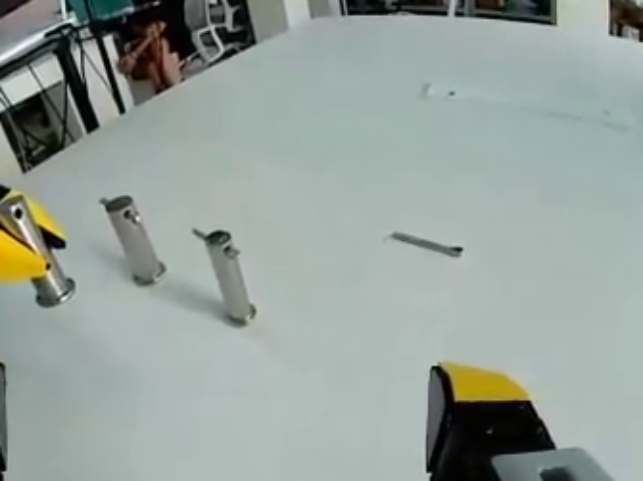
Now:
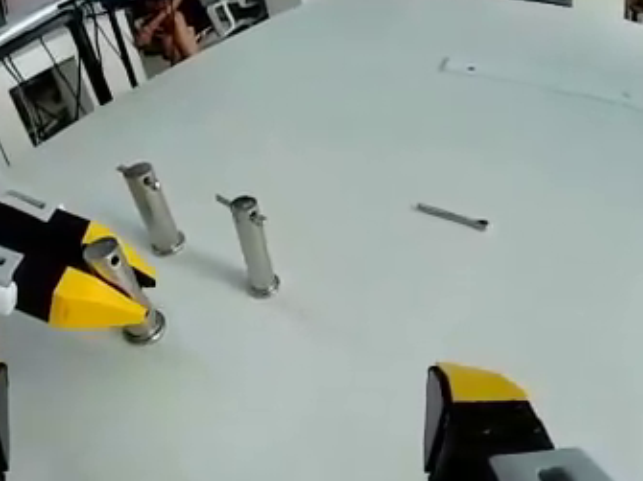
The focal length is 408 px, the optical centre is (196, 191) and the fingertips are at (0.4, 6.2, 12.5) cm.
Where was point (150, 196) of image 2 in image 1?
[131, 229]
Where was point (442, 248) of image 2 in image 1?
[417, 274]
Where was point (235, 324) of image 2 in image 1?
[215, 352]
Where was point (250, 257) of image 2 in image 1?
[226, 289]
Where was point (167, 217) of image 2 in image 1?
[148, 249]
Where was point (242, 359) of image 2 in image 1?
[221, 385]
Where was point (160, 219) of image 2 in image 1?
[141, 251]
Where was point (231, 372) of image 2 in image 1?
[210, 398]
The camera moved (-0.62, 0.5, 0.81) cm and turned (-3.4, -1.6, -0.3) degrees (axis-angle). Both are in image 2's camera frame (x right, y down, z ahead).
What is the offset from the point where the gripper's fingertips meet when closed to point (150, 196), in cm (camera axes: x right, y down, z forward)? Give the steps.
In image 1: (131, 229)
Lens distortion: small
With the camera's turn undone = (131, 229) rotated by (3.4, 1.6, 0.3) degrees = (143, 204)
Shift in y = 204 − 196 = 8 px, too small to triangulate
Depth ≈ 25.8 cm
Right of the camera = (x − centre x) × depth / focal length = (150 − 196) × 25.8 / 408 = -2.9 cm
Down from the camera = (y − centre y) × depth / focal length = (196 − 191) × 25.8 / 408 = 0.3 cm
Offset = (right, down, depth) − fingertips = (-2.9, 0.3, 25.8) − (0.4, 6.2, 12.5) = (-3.3, -5.9, 13.3) cm
If I closed now, would that point be between the fingertips? no
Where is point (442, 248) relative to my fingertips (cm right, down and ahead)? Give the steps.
In image 1: (417, 274)
Lens distortion: too large to triangulate
Depth ≈ 21.4 cm
Right of the camera ≈ 14.9 cm
Down from the camera ≈ 3.5 cm
Offset = (right, down, depth) − fingertips = (14.9, 3.5, 21.4) − (0.4, 6.2, 12.5) = (14.5, -2.7, 8.9) cm
If I closed now, would that point be between the fingertips? no
